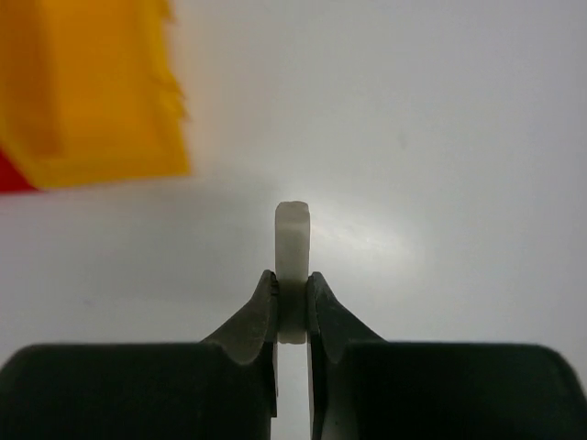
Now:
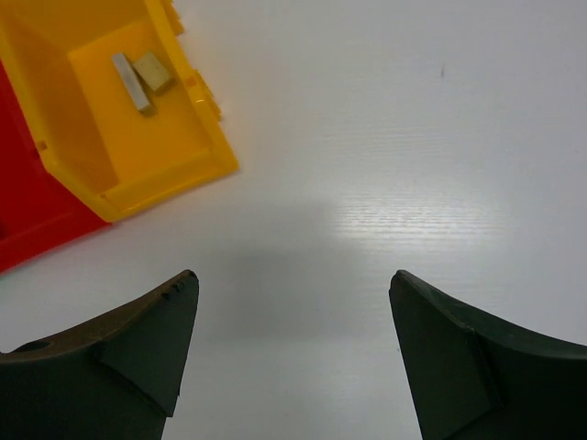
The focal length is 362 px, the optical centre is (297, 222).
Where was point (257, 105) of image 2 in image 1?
[224, 121]
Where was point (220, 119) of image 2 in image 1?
[187, 120]
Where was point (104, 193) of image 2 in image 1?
[41, 161]
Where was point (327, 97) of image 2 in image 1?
[292, 136]
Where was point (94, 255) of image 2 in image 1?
[11, 214]
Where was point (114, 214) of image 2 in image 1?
[46, 181]
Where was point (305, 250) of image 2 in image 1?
[230, 269]
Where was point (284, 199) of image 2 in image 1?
[224, 216]
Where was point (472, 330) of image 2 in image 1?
on the gripper
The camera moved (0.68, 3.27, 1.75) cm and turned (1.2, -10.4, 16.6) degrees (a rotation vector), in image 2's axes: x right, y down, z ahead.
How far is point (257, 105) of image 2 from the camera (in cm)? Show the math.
Same point in image 1: (224, 121)
Lens distortion: small
Without the rotation = (224, 121) rotated by (-1.2, 10.4, -16.6) degrees = (266, 147)
Parallax in y = 147 - 105 = 42 px
Pixels from centre = 147 - 222 = -75 px
Depth = (focal length * move down - pixels from centre * move ahead) / parallax = (362 * 3.27 - (-75) * 1.75) / 42 = (1183.74 - (-131.25)) / 42 = 1314.99 / 42 = 31.3 cm
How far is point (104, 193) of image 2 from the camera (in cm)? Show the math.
Same point in image 1: (41, 161)
Lens distortion: small
Without the rotation = (41, 161) rotated by (-1.2, 10.4, -16.6) degrees = (124, 233)
Parallax in y = 233 - 193 = 40 px
Pixels from centre = 233 - 222 = 11 px
Depth = (focal length * move down - pixels from centre * move ahead) / parallax = (362 * 3.27 - 11 * 1.75) / 40 = (1183.74 - 19.25) / 40 = 1164.49 / 40 = 29.1 cm
